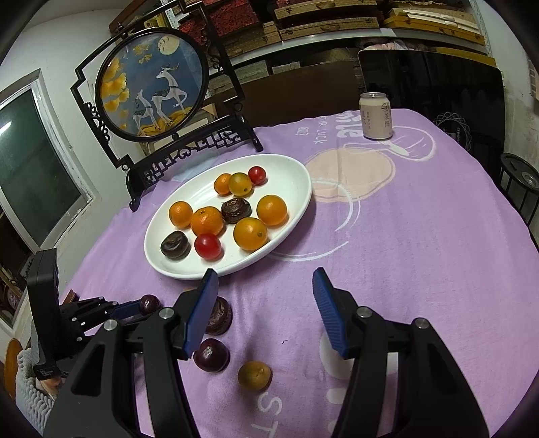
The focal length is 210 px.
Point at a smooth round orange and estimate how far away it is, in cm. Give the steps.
Position in the image: (249, 231)
Edges: (233, 234), (267, 234)
Size in the image = 267 − 233 = 34 px
Physical size ≈ 3.7 cm
Distance = focal length × physical size / size in the image = 210 × 3.7 / 34 = 22.9 cm
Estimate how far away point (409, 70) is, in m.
1.568
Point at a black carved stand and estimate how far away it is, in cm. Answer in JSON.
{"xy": [231, 128], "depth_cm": 49.4}
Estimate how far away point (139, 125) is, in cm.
41.6
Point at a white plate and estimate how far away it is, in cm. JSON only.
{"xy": [289, 180], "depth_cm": 30.3}
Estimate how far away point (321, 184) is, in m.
0.292
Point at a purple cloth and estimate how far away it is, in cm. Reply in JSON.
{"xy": [407, 224], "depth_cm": 18.7}
